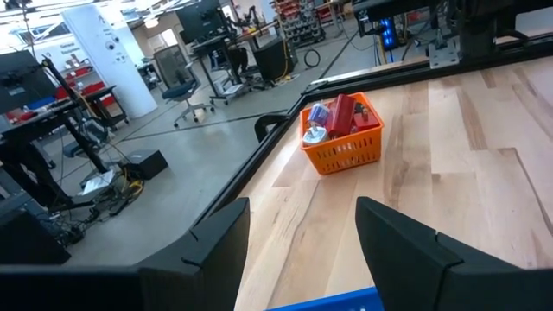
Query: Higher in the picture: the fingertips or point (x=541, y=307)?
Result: the fingertips
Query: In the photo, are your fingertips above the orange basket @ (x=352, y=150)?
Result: nope
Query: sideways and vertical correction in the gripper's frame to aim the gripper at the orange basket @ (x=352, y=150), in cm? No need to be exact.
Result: right by 9 centimeters, then down by 6 centimeters
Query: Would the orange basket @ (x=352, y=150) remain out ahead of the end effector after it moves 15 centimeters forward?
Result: yep
